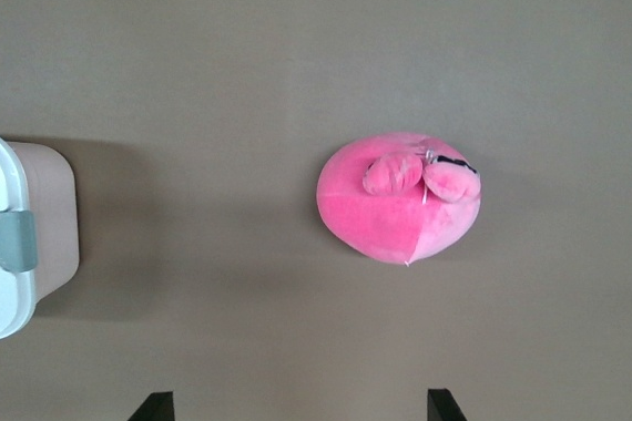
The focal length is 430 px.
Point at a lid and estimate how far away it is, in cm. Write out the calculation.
Location: (2, 218)
Endpoints: (4, 142), (4, 336)
Apparent size = 336 - 142 = 194 px
True size ≈ 21.4 cm
Distance = focal length × true size / apparent size = 430 × 21.4 / 194 = 47.4 cm
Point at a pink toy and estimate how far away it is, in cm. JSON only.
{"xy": [397, 193], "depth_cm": 40.7}
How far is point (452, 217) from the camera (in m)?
0.436
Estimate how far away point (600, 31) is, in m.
0.521
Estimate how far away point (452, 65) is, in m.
0.536
